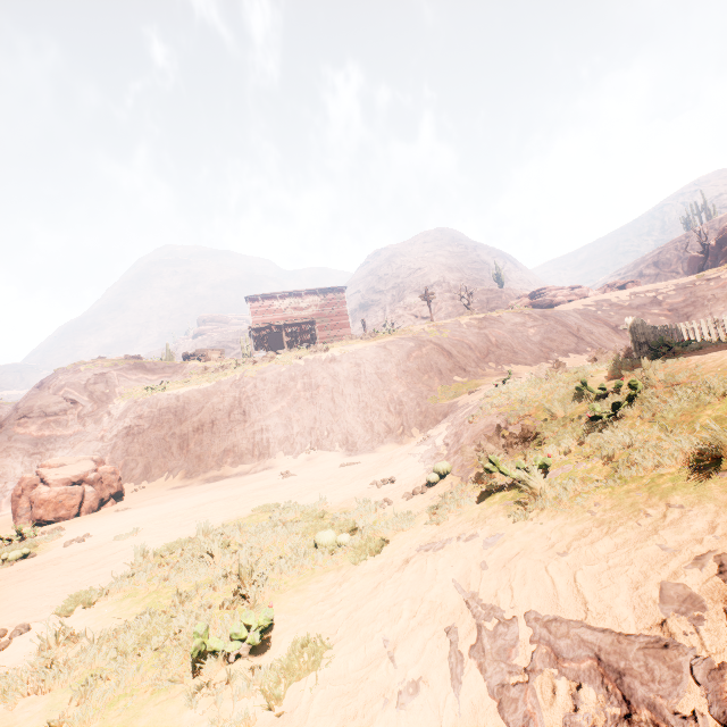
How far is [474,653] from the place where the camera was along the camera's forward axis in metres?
2.38

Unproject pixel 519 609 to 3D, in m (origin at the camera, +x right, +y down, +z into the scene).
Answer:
(1.06, 1.67, 2.46)

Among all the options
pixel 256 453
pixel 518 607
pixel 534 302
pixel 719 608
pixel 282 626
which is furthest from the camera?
pixel 534 302

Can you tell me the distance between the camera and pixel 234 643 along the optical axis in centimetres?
336

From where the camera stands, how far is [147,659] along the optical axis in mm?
3564

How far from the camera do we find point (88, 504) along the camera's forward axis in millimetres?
12273

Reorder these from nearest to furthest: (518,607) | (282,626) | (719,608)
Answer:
(719,608) → (518,607) → (282,626)

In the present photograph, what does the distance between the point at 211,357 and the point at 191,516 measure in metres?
23.1

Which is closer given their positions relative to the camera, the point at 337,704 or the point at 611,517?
the point at 337,704

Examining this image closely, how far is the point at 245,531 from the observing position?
7020 millimetres

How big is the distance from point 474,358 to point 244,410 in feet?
41.9

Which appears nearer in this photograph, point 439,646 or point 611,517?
point 439,646

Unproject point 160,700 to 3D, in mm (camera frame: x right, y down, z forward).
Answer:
(-1703, 2829, 3053)

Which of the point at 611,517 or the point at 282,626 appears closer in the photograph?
the point at 611,517

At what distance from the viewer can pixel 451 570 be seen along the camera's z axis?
130 inches

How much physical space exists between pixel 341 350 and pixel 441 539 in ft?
60.8

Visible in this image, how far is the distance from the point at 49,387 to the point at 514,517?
91.4 ft

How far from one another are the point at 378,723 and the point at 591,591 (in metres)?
1.63

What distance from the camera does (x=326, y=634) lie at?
3408 millimetres

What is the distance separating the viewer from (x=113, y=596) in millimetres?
5223

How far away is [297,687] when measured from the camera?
2.92 m

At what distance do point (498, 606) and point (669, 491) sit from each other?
160 centimetres

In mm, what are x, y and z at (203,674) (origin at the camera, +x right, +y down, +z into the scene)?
(-1396, 2718, 3180)
